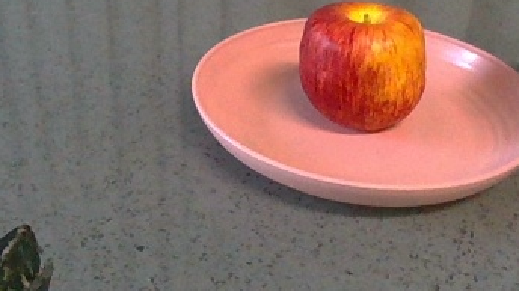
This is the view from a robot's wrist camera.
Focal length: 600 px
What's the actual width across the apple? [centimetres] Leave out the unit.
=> 6.6
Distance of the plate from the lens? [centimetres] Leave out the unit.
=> 34.0
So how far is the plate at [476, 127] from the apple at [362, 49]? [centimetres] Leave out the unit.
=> 9.1
